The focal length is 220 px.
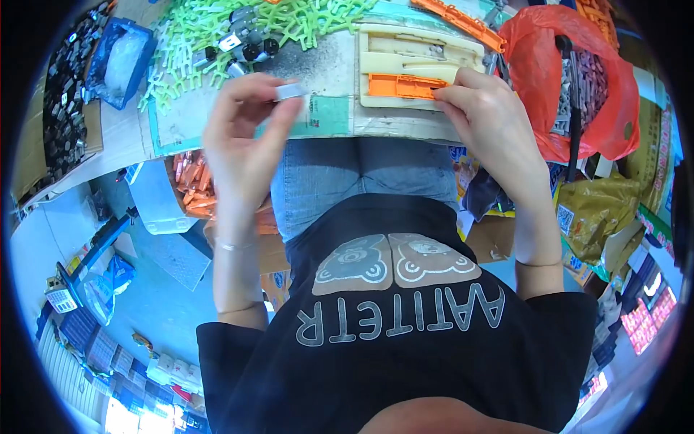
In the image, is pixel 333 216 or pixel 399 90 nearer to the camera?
pixel 399 90

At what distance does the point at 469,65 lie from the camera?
17.7 cm

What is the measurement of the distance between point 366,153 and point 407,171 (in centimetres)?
7.6

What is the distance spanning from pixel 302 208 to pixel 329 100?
19.5 cm

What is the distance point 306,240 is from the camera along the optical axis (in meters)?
0.369

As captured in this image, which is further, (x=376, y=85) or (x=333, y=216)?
(x=333, y=216)

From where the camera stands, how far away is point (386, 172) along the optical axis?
367mm

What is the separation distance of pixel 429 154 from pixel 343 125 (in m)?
0.182

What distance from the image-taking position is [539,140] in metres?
0.218

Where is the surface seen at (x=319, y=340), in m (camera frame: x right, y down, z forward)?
(-0.026, 0.103, 0.164)

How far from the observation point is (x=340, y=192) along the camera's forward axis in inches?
14.72

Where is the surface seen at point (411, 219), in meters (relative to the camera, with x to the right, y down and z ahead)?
(0.092, 0.004, 0.329)

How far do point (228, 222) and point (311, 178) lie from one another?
18.1cm

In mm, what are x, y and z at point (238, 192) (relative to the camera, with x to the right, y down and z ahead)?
(-88, -20, 159)

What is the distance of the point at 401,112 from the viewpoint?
0.222m

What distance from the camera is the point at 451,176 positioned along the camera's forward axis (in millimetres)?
370

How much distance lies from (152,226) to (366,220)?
3.334 feet

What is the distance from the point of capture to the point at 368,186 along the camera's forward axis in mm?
378

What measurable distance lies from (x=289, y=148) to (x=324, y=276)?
0.209m

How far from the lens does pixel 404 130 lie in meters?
0.231
